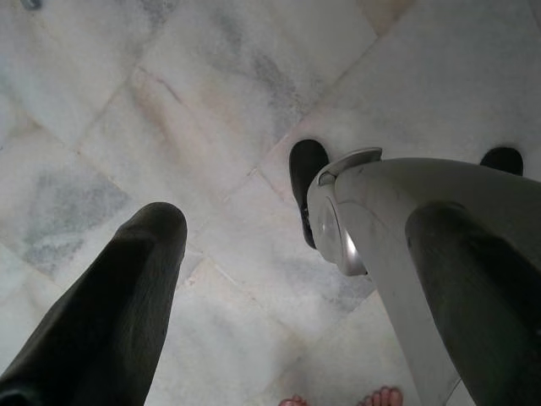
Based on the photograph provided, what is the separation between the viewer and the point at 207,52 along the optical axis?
0.555 m

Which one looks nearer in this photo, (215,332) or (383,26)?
(383,26)

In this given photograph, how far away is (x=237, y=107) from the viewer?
56.9 centimetres

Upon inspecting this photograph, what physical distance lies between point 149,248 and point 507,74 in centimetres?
64.3

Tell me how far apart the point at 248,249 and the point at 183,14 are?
0.401 meters

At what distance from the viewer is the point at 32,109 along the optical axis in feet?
1.927

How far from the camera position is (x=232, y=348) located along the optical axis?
64.9cm

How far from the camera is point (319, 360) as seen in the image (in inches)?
25.31

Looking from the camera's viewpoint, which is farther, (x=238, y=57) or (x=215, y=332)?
(x=215, y=332)

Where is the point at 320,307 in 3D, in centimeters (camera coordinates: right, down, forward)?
(8.5, 19.3, 62.5)

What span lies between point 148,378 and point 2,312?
2.601 ft

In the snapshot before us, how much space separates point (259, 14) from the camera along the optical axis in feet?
1.778

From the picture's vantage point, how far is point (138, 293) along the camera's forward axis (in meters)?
0.065

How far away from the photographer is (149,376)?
75 millimetres

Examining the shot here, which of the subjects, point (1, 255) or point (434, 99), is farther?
point (1, 255)

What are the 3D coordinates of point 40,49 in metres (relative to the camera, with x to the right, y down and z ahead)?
(-0.385, -0.250, 0.567)

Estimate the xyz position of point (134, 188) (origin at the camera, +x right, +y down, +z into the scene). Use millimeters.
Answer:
(-244, -22, 604)

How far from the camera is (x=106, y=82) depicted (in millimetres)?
572

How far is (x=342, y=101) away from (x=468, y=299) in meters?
0.526

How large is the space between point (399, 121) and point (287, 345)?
0.445 m

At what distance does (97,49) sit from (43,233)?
1.127ft
